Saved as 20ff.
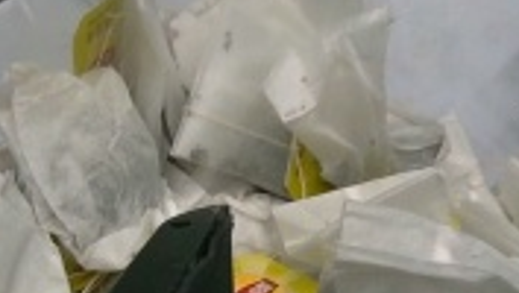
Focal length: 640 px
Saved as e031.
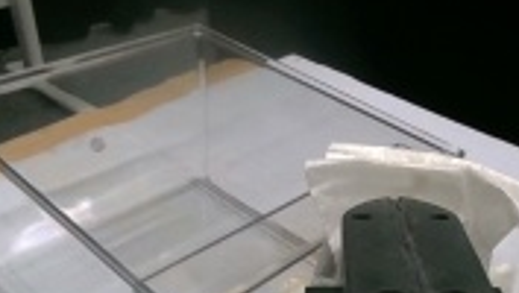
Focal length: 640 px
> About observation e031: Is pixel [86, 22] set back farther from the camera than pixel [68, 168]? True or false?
true
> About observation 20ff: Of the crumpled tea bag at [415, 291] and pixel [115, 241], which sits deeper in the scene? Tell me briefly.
It's pixel [115, 241].
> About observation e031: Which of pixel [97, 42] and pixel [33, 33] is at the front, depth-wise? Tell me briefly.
Should be pixel [33, 33].
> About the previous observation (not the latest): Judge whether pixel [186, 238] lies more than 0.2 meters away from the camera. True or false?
false
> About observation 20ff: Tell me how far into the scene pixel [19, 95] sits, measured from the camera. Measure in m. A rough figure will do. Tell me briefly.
I'd estimate 0.16 meters.
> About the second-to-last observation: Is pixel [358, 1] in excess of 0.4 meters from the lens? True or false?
false
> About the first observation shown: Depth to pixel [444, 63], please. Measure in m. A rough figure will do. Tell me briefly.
Approximately 0.18 meters.
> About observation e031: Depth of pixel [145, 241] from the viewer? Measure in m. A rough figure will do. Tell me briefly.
Estimated at 0.39 meters.
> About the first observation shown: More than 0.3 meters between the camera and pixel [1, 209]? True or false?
false
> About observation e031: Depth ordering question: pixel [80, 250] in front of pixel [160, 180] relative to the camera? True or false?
true
